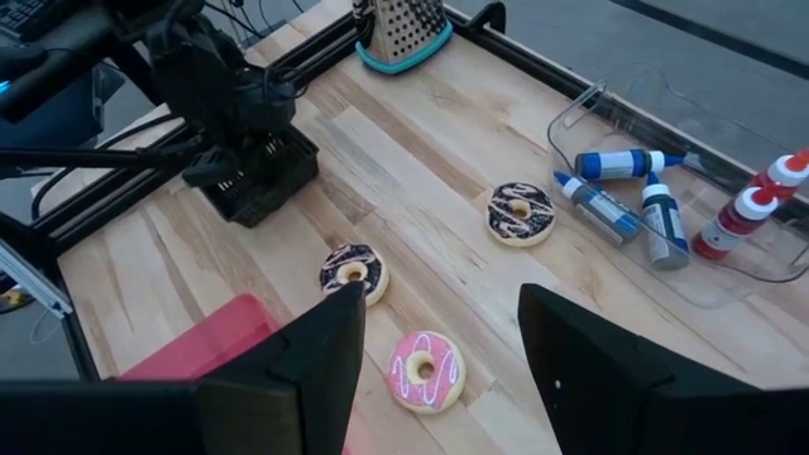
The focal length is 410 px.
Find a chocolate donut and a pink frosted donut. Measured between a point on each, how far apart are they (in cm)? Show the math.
Chocolate donut: pixel (521, 214), depth: about 49.9 cm
Pink frosted donut: pixel (427, 393), depth: about 40.9 cm
Gap in the image plane: about 21.8 cm
Depth gap = 49.9 - 40.9 = 9.0 cm
Straight-line distance = sqrt(gap in the image plane^2 + depth gap^2) = sqrt(21.8^2 + 9.0^2) = 23.6 cm
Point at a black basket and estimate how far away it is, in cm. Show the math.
Position in the image: (245, 197)
Edges: (219, 213), (313, 145)
Apparent size = sqrt((313 - 219)^2 + (213 - 145)^2) = 116 px
Real size: about 15.6 cm
Depth = focal length * real size / apparent size = 410 * 15.6 / 116 = 55.1 cm
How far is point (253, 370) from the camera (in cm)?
6.1
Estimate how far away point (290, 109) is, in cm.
45.8
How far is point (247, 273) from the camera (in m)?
0.548
